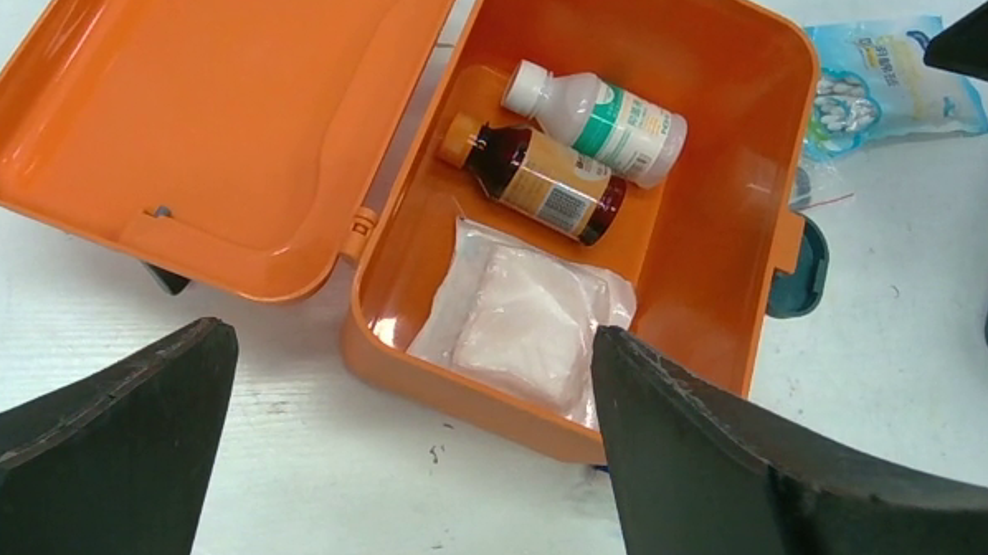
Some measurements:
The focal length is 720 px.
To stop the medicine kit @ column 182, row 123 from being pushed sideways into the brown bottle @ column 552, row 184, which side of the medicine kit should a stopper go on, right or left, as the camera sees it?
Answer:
Right.
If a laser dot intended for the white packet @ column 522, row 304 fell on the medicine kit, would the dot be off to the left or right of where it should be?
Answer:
Left.
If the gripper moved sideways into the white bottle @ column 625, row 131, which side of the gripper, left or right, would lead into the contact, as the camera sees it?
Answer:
Right.
